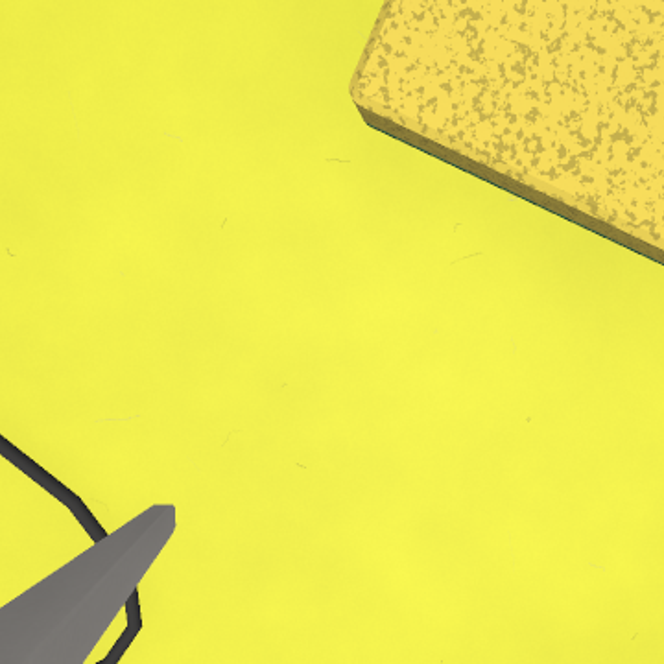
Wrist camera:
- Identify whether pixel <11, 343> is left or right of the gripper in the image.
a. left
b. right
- a
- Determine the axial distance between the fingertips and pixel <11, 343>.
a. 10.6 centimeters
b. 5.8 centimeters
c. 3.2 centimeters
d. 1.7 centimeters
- b
